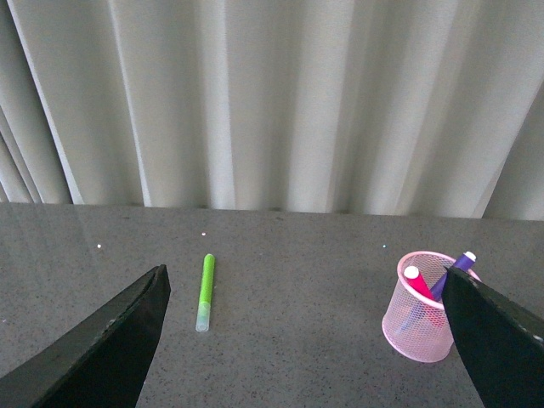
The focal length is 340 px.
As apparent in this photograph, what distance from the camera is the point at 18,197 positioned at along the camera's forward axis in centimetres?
64.7

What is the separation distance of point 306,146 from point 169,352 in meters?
0.385

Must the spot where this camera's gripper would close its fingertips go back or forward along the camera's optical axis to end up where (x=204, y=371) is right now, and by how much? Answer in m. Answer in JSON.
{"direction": "forward", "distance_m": 0.269}

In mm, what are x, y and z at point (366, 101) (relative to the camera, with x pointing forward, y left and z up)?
(585, -165, 186)

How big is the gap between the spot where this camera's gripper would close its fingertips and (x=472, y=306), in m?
0.045

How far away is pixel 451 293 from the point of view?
0.314 feet

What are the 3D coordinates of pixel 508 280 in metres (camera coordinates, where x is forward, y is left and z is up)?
(0.521, -0.368, -0.112)

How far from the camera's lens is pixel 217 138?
585 mm

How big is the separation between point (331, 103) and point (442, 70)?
0.562 feet

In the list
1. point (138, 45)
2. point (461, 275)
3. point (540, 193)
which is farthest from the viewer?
point (540, 193)

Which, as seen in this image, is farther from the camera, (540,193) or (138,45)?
(540,193)

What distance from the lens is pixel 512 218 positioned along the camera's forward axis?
2.292 feet

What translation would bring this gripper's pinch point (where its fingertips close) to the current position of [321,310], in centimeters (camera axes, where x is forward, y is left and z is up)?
(35.2, -5.8, -11.5)

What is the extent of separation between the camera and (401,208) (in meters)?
0.667

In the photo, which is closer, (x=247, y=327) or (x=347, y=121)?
(x=247, y=327)

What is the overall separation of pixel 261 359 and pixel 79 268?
0.309m

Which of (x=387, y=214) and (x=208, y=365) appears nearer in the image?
(x=208, y=365)

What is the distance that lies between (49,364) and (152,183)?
1.942ft

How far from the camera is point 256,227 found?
2.012 feet

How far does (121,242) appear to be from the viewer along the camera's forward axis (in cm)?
55.7

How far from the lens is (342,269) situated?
1.723ft

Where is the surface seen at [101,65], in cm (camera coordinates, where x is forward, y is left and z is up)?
(54.5, 27.6, 23.3)

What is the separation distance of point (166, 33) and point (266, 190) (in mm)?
312

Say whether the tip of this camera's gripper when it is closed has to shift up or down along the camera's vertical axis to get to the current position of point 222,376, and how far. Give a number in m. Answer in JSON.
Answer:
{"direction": "down", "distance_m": 0.161}

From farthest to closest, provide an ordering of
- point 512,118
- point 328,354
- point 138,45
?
1. point 512,118
2. point 138,45
3. point 328,354

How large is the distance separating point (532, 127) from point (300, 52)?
427 millimetres

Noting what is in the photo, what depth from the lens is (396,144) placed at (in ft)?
1.909
